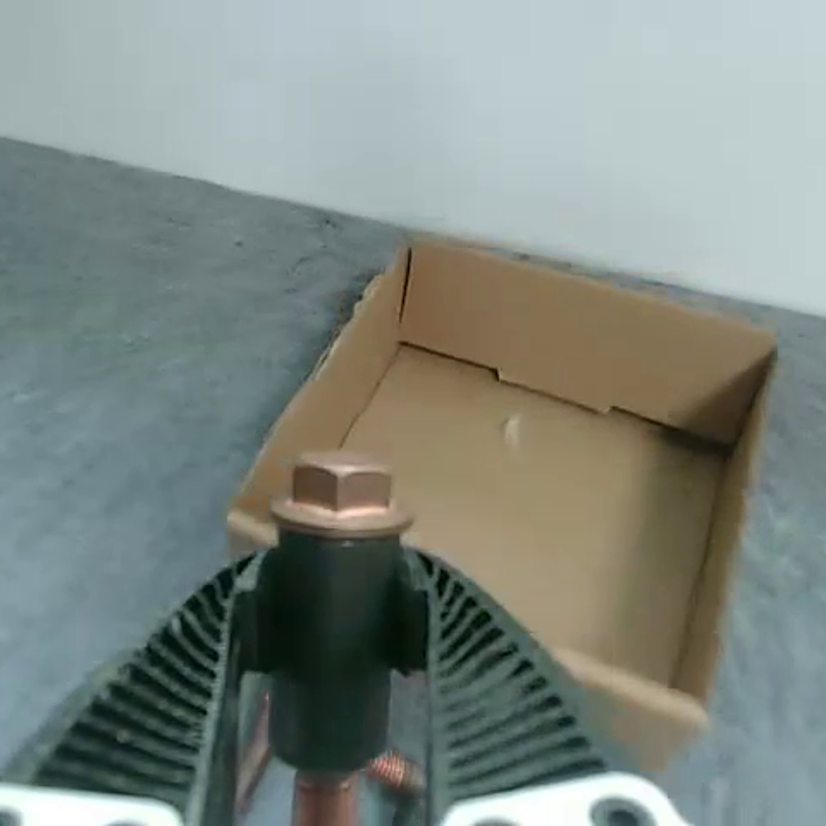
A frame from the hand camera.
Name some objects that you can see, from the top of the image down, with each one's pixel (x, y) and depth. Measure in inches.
1. cardboard box: [580, 449], 12.7 in
2. copper bolt: [332, 493], 4.4 in
3. copper bolt: [393, 770], 9.6 in

